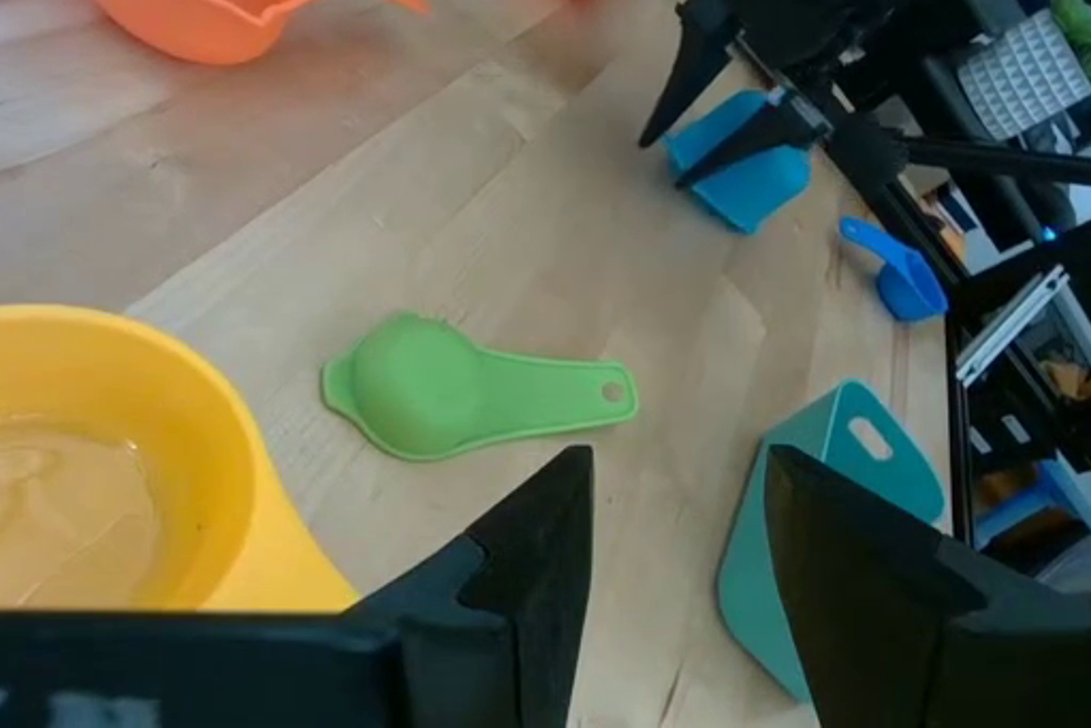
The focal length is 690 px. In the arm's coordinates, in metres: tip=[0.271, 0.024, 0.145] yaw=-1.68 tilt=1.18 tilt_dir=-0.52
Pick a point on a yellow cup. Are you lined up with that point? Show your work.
Yellow cup: pixel (62, 364)
Going straight down, the gripper lands at: (278, 655)
Error right in the image: about -0.080 m
Error up in the image: about 0.044 m
Image right, in the arm's axes = (cos(yaw), sin(yaw)) = (cos(-1.68), sin(-1.68)) = (-0.109, -0.994)
Image up, in the arm's axes = (-sin(yaw), cos(yaw)) = (0.994, -0.109)
Move = error right * image right + error up * image up = -0.080 * (-0.109, -0.994) + 0.044 * (0.994, -0.109) = (0.052, 0.075) m
Target = tip + move = (0.271, 0.024) + (0.052, 0.075) = (0.323, 0.099) m
Distance to move = sqrt(0.052^2 + 0.075^2) = 0.091 m
Lined up (within 0.02 m)? 0.091 >= 0.02, so no
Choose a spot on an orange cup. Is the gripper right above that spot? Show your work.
Orange cup: pixel (206, 9)
Going straight down, the gripper lands at: (278, 655)
Error right in the image: about -0.099 m
Error up in the image: about 0.184 m
Image right, in the arm's axes = (cos(yaw), sin(yaw)) = (cos(-1.68), sin(-1.68)) = (-0.109, -0.994)
Image up, in the arm's axes = (-sin(yaw), cos(yaw)) = (0.994, -0.109)
Move = error right * image right + error up * image up = -0.099 * (-0.109, -0.994) + 0.184 * (0.994, -0.109) = (0.194, 0.078) m
Target = tip + move = (0.271, 0.024) + (0.194, 0.078) = (0.465, 0.102) m
Distance to move = sqrt(0.194^2 + 0.078^2) = 0.209 m
Lined up (within 0.02 m)? 0.209 >= 0.02, so no
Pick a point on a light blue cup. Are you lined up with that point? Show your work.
Light blue cup: pixel (897, 479)
Going straight down, the gripper lands at: (278, 655)
Error right in the image: about 0.298 m
Error up in the image: about 0.136 m
Image right, in the arm's axes = (cos(yaw), sin(yaw)) = (cos(-1.68), sin(-1.68)) = (-0.109, -0.994)
Image up, in the arm's axes = (-sin(yaw), cos(yaw)) = (0.994, -0.109)
Move = error right * image right + error up * image up = 0.298 * (-0.109, -0.994) + 0.136 * (0.994, -0.109) = (0.103, -0.311) m
Target = tip + move = (0.271, 0.024) + (0.103, -0.311) = (0.374, -0.287) m
Distance to move = sqrt(0.103^2 + (-0.311)^2) = 0.328 m
Lined up (within 0.02 m)? 0.328 >= 0.02, so no
